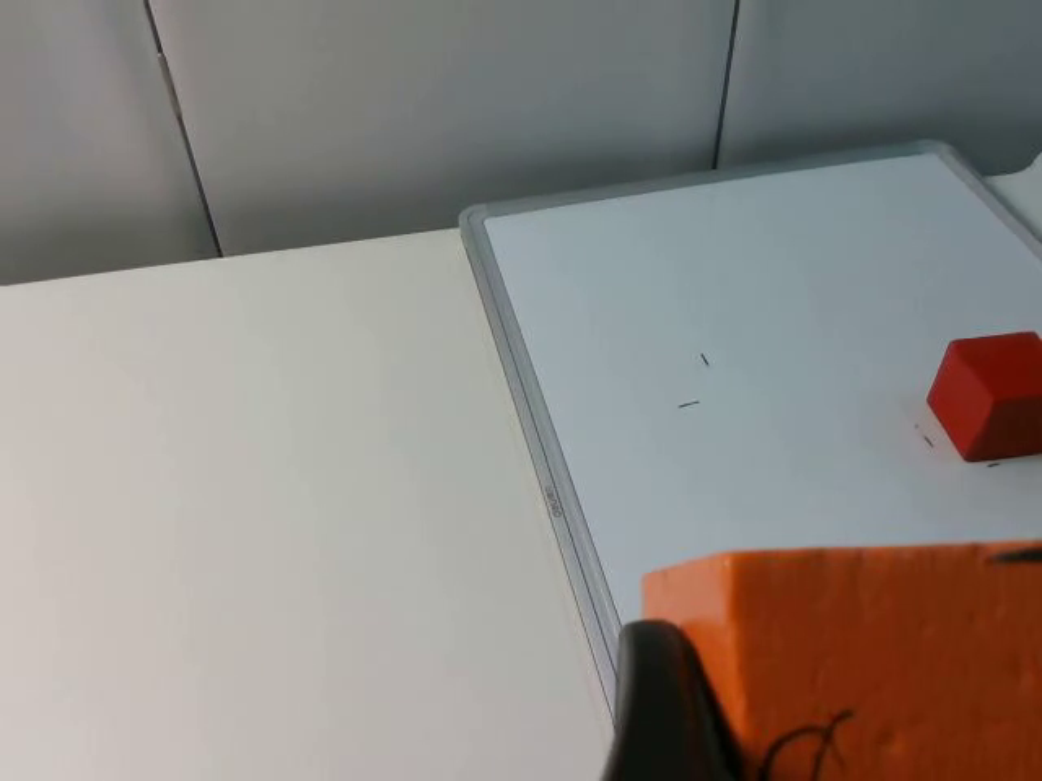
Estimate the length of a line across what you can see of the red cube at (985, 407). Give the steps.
Real size ≈ 6.8 cm
Opposite edges: (985, 337), (985, 459)
Apparent size = 459 − 337 = 122 px
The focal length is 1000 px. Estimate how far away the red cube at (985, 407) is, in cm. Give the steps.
Depth = focal length × real size ÷ apparent size = 1000 × 6.8 ÷ 122 = 55.7 cm
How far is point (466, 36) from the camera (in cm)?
69.7
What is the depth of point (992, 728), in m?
0.10
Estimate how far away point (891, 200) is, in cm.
74.7
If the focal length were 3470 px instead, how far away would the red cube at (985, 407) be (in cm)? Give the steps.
Depth = focal length × real size ÷ apparent size = 3470 × 6.8 ÷ 122 = 193.4 cm
